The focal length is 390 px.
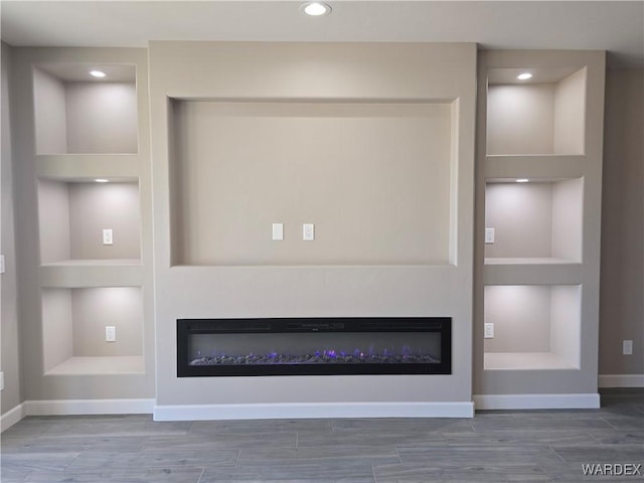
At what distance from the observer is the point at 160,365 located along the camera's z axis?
2.76 metres

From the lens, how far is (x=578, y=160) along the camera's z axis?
285 centimetres

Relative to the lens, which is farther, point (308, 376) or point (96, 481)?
point (308, 376)

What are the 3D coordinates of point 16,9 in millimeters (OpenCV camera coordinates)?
(-1733, -1316, 2234)

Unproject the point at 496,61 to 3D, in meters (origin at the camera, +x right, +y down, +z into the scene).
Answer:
(1.24, -1.28, 2.80)

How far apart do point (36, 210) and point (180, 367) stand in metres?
1.50

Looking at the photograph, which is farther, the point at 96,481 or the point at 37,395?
the point at 37,395

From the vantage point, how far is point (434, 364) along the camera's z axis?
111 inches

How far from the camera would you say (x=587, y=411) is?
288 centimetres

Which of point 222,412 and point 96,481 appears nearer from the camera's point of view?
point 96,481

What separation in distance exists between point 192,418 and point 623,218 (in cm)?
366

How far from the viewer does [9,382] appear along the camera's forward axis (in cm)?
270

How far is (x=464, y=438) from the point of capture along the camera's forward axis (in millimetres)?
2527

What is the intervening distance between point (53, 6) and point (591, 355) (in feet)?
13.7

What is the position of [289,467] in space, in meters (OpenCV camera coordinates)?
(-0.19, 1.28, 2.23)

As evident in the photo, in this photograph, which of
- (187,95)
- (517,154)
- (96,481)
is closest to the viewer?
(96,481)

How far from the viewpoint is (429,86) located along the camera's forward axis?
8.94 feet

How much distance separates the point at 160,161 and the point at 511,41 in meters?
2.53

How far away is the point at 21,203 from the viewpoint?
276 cm

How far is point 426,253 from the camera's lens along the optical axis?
2891 millimetres

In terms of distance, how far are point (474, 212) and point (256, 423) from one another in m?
2.13

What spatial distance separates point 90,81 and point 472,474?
3753 mm

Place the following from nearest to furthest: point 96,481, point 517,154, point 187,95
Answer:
1. point 96,481
2. point 187,95
3. point 517,154
